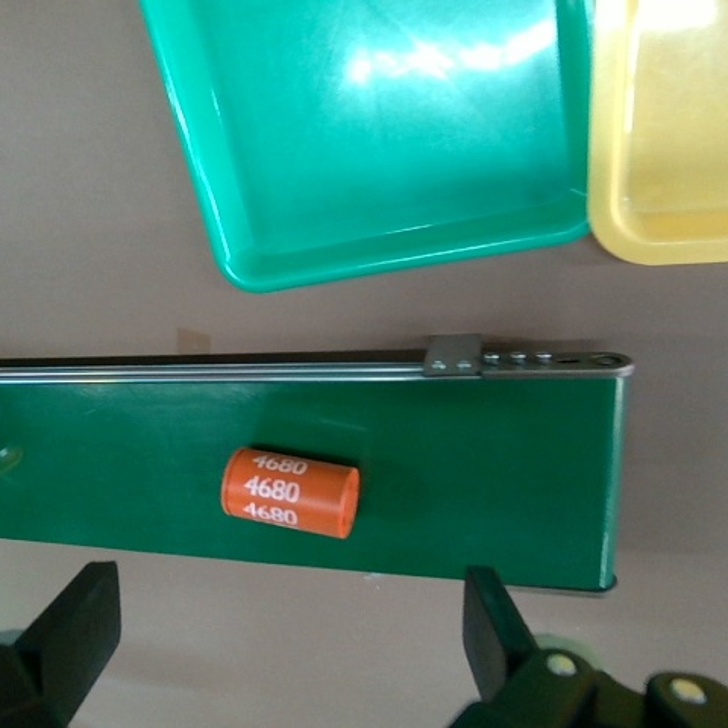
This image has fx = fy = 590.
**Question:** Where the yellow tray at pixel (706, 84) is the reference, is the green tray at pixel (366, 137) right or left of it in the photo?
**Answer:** Left

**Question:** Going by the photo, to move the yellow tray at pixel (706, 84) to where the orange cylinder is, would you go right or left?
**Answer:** Left

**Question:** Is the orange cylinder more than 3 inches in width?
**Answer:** No

